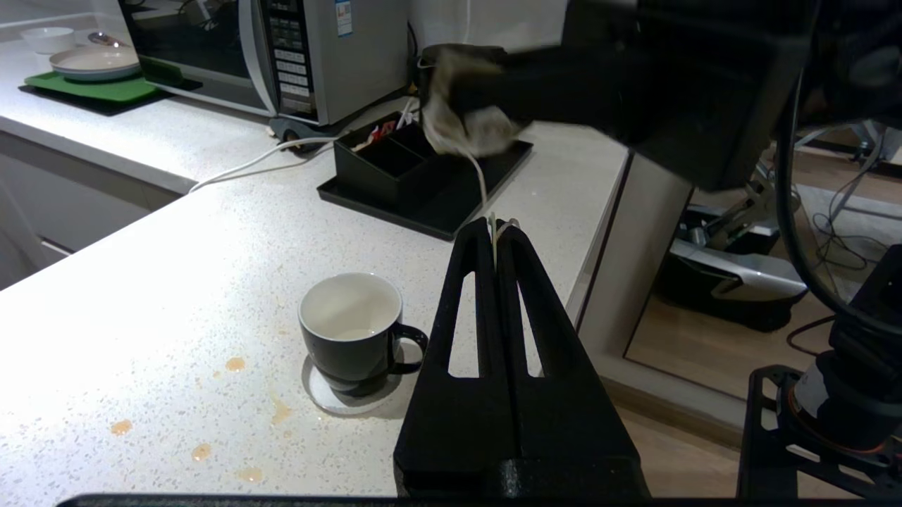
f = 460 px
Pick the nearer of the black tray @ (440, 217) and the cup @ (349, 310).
the cup

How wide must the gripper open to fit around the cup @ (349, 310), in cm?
8.7 cm

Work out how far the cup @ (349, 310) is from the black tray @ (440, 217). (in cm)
30.6 cm

